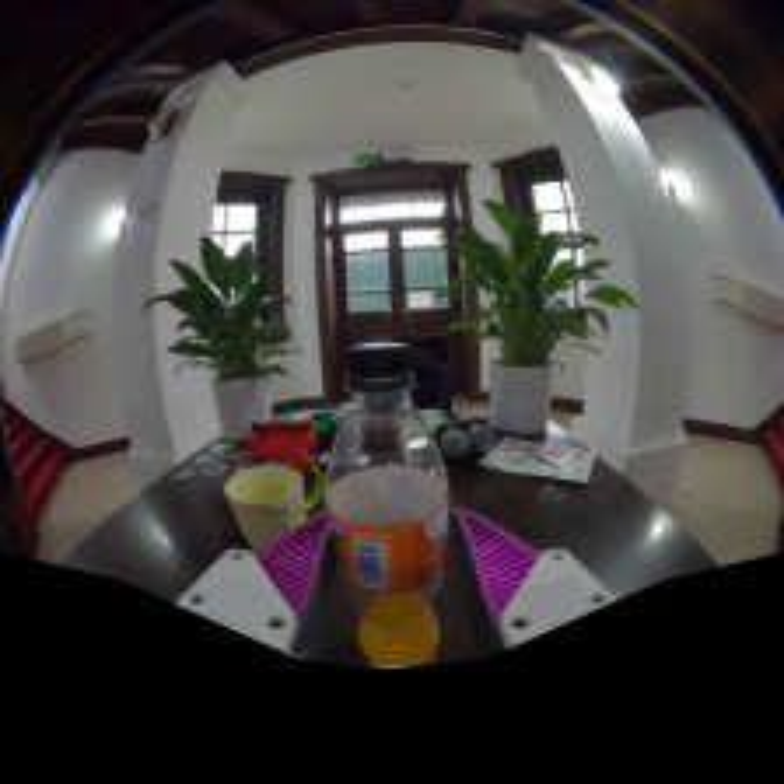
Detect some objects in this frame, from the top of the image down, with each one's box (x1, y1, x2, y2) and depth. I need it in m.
- potted green plant: [452, 200, 637, 434], 0.655 m
- wooden door: [340, 224, 462, 346], 3.620 m
- potted green plant: [144, 234, 290, 441], 0.628 m
- red box: [248, 420, 318, 458], 0.577 m
- gray ball: [469, 424, 494, 452], 0.562 m
- gray ball: [441, 430, 469, 458], 0.545 m
- magazine: [480, 438, 595, 483], 0.555 m
- yellow mug: [224, 466, 326, 550], 0.274 m

